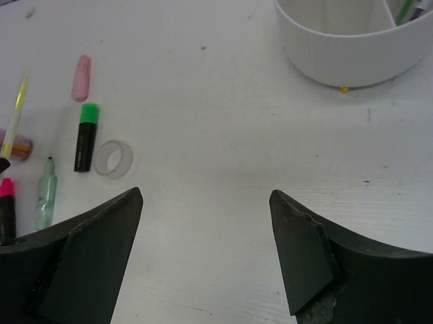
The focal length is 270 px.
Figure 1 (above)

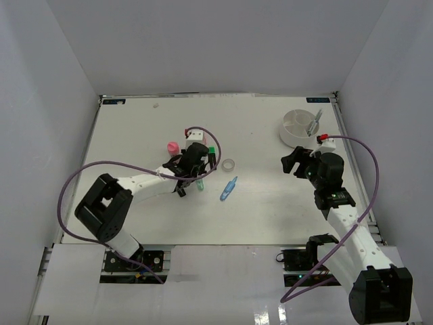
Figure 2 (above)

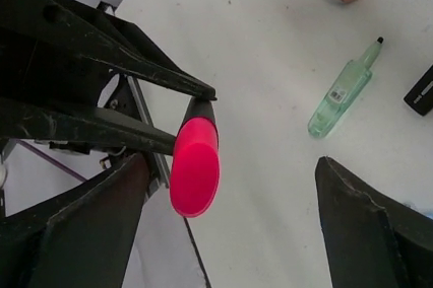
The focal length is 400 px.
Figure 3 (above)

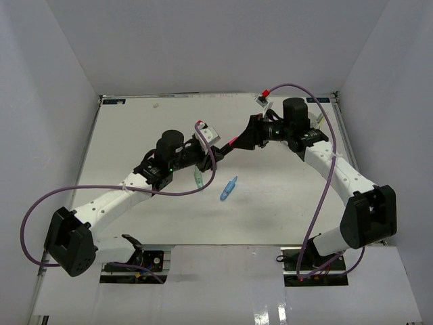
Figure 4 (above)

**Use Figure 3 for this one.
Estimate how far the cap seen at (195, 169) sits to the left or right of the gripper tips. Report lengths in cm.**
1 cm to the left

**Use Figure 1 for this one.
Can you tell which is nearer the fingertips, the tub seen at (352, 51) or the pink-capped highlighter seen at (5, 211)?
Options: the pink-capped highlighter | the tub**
the tub

